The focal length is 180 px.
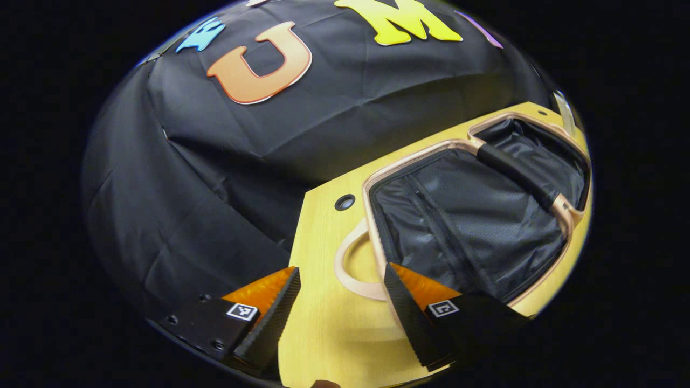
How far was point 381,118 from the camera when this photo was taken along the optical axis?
37.8 centimetres

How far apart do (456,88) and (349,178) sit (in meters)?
0.446

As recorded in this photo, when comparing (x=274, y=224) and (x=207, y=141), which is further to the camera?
(x=274, y=224)

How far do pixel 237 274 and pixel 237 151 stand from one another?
0.404m

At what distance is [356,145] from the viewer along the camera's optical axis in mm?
421

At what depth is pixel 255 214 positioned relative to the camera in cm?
50.4

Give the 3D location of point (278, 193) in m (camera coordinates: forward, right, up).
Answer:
(0.500, -0.202, 0.008)

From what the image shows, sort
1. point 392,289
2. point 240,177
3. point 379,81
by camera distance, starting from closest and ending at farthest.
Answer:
1. point 392,289
2. point 379,81
3. point 240,177

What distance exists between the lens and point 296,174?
18.33 inches

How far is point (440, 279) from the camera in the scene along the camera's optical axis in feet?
0.476

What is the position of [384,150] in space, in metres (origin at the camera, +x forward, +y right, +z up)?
(0.433, 0.106, 0.137)

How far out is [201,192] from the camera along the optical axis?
369 mm

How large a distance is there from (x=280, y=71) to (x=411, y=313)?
20.14 inches

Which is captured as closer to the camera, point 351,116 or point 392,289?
point 392,289

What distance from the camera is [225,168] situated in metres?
0.411

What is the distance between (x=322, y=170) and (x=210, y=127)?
0.369m

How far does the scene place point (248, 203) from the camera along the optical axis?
482 mm

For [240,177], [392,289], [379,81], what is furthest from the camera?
[240,177]

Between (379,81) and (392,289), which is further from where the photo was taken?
(379,81)

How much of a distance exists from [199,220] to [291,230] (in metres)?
0.321

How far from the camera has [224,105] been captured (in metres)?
0.315

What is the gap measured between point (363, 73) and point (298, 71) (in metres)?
0.155

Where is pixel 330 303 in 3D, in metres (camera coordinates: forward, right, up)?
(0.207, -0.021, -0.181)
